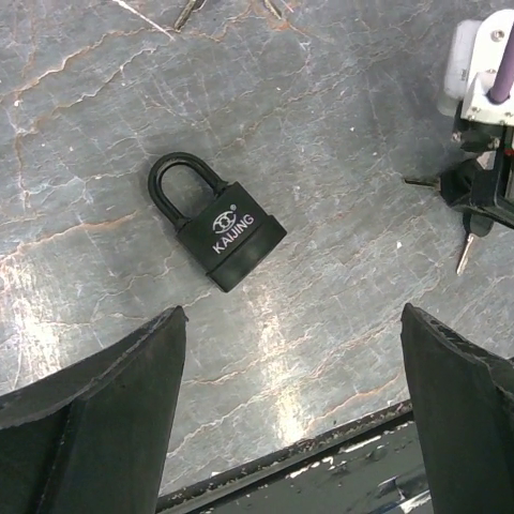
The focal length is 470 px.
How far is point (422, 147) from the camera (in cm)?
37.4
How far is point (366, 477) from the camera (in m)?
0.359
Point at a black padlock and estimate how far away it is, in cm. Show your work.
Pixel: (231, 235)
Endpoints: (156, 162), (257, 263)
Size in pixels = √((257 − 156)² + (263 − 162)²) = 143 px
True size ≈ 8.7 cm
Depth = focal length × true size / size in pixels = 470 × 8.7 / 143 = 28.6 cm
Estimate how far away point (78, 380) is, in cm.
8.7
